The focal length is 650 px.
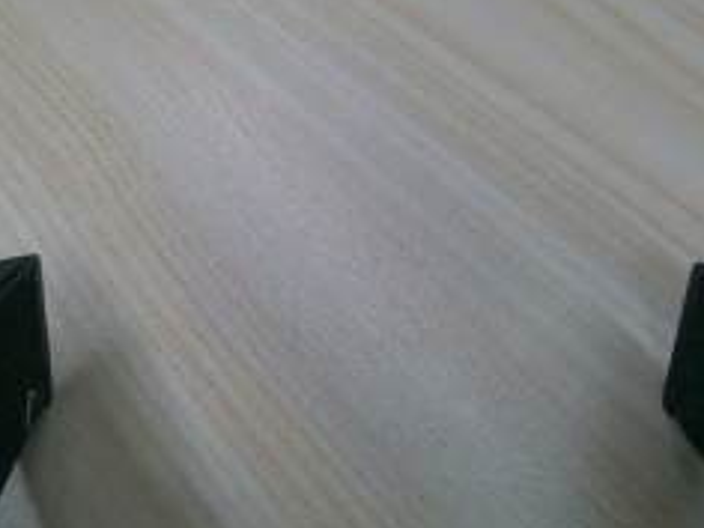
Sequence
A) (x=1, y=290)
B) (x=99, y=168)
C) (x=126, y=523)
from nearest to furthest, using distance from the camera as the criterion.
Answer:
(x=1, y=290) → (x=126, y=523) → (x=99, y=168)

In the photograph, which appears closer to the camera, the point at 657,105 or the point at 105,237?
the point at 105,237

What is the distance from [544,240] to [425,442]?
40 mm

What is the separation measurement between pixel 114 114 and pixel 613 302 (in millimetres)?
93

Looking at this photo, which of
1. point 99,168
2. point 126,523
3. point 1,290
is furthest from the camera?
point 99,168

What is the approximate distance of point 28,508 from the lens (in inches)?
3.47

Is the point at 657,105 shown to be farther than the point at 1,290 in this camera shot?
Yes

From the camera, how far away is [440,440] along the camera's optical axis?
0.319ft

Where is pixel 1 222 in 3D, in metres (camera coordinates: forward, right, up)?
(0.106, -0.060, 0.007)

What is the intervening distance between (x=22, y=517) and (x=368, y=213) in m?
0.070

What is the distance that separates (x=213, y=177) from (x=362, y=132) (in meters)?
0.029

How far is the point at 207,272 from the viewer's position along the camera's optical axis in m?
0.105

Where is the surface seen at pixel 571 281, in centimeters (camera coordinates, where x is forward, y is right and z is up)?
(11.0, 3.5, -0.3)

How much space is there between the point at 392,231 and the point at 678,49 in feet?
0.239

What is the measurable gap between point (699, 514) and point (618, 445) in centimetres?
1.3

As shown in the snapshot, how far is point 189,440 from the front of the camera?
0.094m

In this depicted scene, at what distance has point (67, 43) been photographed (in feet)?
0.403

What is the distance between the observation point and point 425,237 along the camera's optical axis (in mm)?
111

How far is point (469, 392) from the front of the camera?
3.96 inches

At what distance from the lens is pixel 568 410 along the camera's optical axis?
10.1cm

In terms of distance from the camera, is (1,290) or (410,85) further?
(410,85)

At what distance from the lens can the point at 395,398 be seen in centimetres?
9.9

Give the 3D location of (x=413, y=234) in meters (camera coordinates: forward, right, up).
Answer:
(0.111, 0.010, 0.005)
